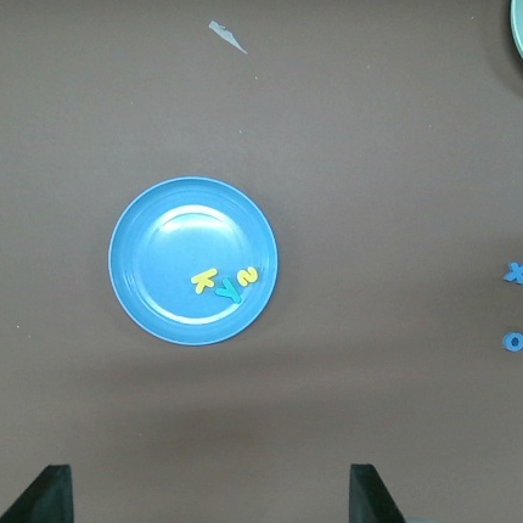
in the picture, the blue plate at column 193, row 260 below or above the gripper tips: Above.
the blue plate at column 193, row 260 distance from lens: 572 mm.
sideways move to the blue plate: Left by 49 mm.
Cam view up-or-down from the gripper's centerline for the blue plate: Up.
